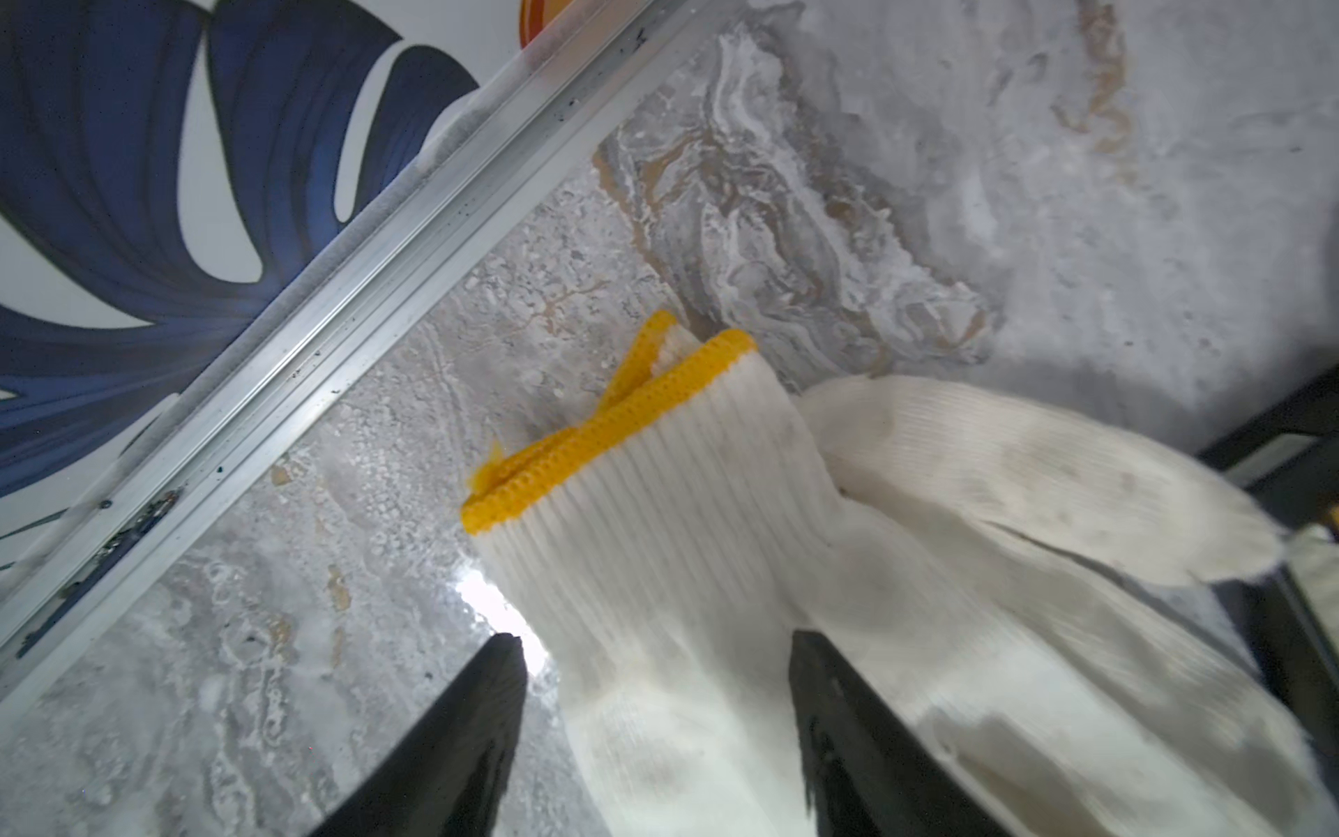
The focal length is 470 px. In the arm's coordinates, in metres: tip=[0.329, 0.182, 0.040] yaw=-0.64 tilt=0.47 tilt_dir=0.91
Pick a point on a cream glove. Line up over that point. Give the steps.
Cream glove: pixel (671, 538)
Spot straight below the gripper: (660, 627)
Error right in the image: about 0.003 m
Error up in the image: about 0.020 m
Image right, in the arm's axes = (cos(yaw), sin(yaw)) = (cos(-0.64), sin(-0.64)) = (0.802, -0.597)
Image up, in the arm's axes = (-sin(yaw), cos(yaw)) = (0.597, 0.802)
Move = error right * image right + error up * image up = 0.003 * (0.802, -0.597) + 0.020 * (0.597, 0.802) = (0.014, 0.014) m
Target = tip + move = (0.329, 0.182) + (0.014, 0.014) = (0.343, 0.196) m
Length of the move = sqrt(0.014^2 + 0.014^2) = 0.01980 m
Lined up to begin with (within 0.02 m)? 0.01980 < 0.02, so yes
